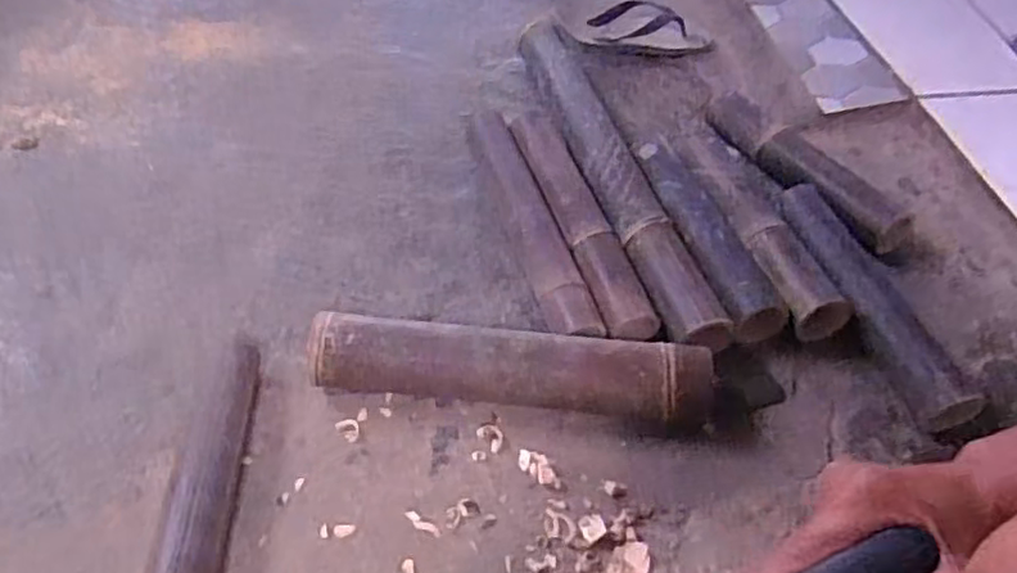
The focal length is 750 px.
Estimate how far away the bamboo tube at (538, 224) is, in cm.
86.1
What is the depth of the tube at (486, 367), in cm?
72.8
